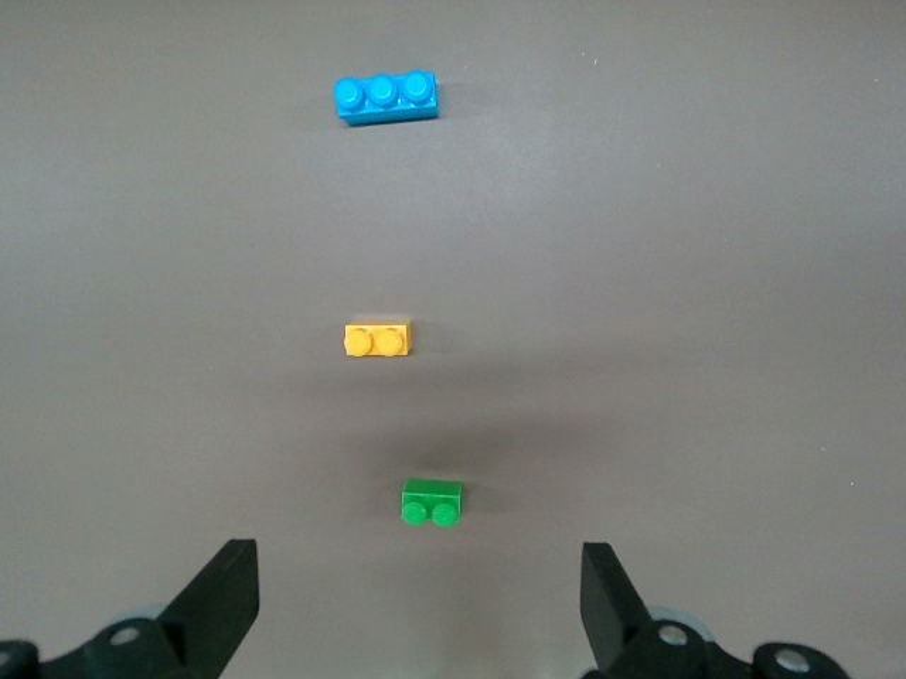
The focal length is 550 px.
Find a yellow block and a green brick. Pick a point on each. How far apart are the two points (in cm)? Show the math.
Yellow block: at (365, 338), depth ≈ 54.8 cm
Green brick: at (429, 498), depth ≈ 58.4 cm
Offset in the image plane ≈ 18.1 cm
Depth offset = 58.4 - 54.8 = 3.6 cm
Distance = √(offset in the image plane² + depth offset²) = √(18.1² + 3.6²) = 18.5 cm
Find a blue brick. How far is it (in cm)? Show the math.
Position in the image: (382, 98)
Opposite edges: (336, 102), (436, 93)
Size in pixels = √((436 - 336)² + (102 - 93)²) = 100 px
Actual size ≈ 9.4 cm
Distance from the camera = focal length × actual size / size in pixels = 550 × 9.4 / 100 = 51.7 cm
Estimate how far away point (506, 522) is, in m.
0.628
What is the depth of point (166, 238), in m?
0.581
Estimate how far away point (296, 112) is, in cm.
55.3
